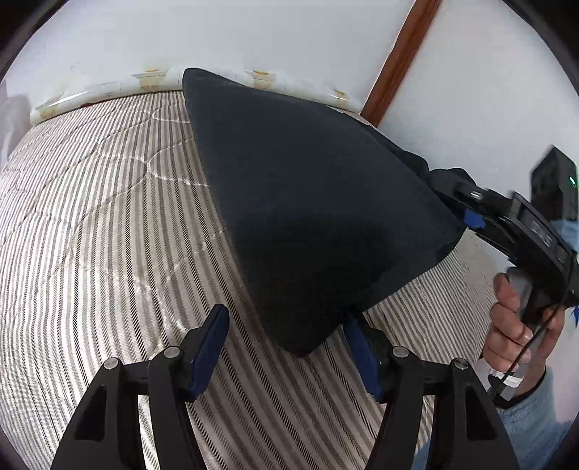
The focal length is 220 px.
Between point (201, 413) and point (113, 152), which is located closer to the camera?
point (201, 413)

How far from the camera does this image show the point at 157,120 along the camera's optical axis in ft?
0.81

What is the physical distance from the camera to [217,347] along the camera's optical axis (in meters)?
0.09

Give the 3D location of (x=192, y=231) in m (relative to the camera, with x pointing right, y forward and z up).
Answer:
(-0.069, 0.156, 0.014)

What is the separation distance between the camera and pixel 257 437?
8.9 cm

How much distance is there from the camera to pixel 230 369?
0.11 m

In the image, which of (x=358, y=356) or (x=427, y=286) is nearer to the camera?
(x=358, y=356)

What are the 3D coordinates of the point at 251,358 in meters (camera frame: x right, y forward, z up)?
(-0.019, 0.117, -0.063)

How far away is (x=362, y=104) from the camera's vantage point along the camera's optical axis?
568mm

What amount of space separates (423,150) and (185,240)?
726mm

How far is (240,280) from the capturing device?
14.6 cm

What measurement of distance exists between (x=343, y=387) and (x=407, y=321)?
0.09 m

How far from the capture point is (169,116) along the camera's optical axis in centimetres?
25.7

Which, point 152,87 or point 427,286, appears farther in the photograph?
point 152,87

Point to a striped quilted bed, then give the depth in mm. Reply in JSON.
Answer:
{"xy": [109, 224], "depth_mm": 136}

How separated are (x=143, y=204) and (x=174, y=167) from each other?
0.06 meters

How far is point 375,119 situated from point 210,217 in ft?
2.25

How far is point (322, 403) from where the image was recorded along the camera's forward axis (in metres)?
0.11
